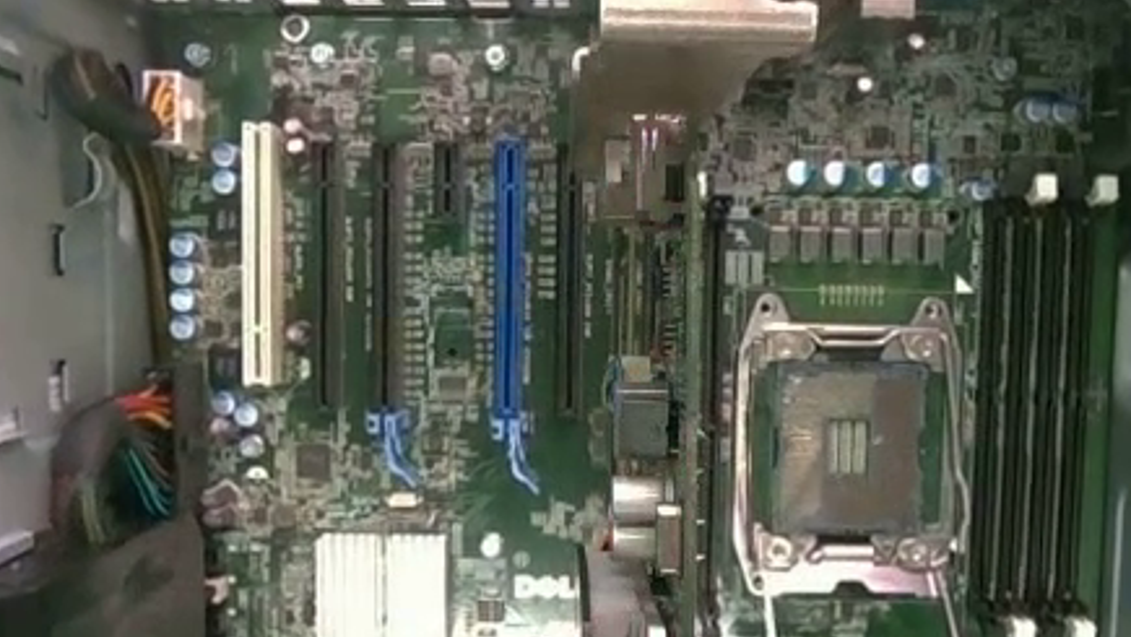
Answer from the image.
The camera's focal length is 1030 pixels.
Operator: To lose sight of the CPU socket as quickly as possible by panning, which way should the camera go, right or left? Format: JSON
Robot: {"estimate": "left"}
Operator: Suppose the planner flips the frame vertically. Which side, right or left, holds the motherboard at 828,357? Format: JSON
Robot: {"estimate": "right"}
